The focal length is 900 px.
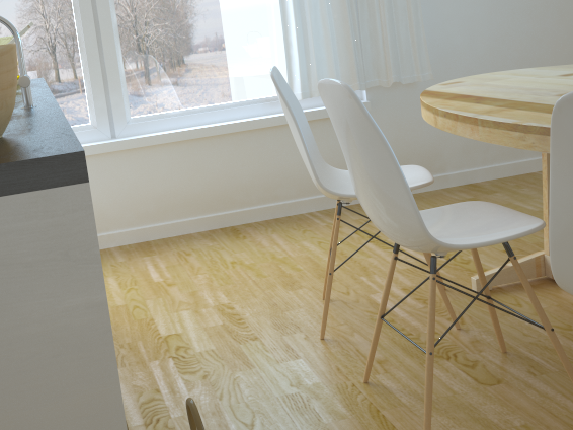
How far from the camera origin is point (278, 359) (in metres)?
2.89

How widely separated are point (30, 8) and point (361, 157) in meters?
2.69

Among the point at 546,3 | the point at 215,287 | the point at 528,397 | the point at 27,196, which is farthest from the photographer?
the point at 546,3

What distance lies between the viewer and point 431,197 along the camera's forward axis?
4865mm

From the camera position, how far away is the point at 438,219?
255cm

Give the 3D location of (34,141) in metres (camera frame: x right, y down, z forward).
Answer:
(-0.36, -0.10, 1.25)

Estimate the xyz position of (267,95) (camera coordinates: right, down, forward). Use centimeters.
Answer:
(-10, -64, 476)

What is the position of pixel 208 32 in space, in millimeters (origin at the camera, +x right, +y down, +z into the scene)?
(-408, -948, 4609)

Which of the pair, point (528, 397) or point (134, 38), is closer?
point (528, 397)

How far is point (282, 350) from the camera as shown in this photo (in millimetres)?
2966

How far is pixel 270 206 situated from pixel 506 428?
8.54 ft

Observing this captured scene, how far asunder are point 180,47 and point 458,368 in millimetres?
2525

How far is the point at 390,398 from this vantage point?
2.55 metres

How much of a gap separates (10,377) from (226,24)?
371cm

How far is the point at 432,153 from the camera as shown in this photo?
500 cm

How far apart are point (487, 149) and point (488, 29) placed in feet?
2.16

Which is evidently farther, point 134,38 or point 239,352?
point 134,38

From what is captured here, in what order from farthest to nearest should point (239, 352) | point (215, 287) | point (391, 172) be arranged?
point (215, 287) > point (239, 352) > point (391, 172)

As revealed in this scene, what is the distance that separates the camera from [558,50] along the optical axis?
5.10 meters

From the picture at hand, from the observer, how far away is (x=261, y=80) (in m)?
4.74

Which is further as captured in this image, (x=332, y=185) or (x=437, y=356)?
(x=332, y=185)

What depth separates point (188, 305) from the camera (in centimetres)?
352

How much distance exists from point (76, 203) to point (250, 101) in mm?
3680
